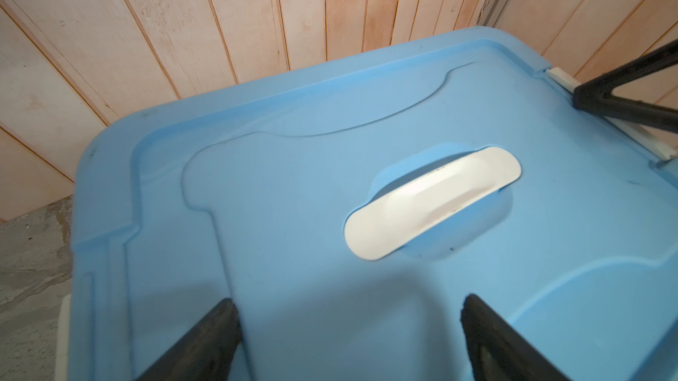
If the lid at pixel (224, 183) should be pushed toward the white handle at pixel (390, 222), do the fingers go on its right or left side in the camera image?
left

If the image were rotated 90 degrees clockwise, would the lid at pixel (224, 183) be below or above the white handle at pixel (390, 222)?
above

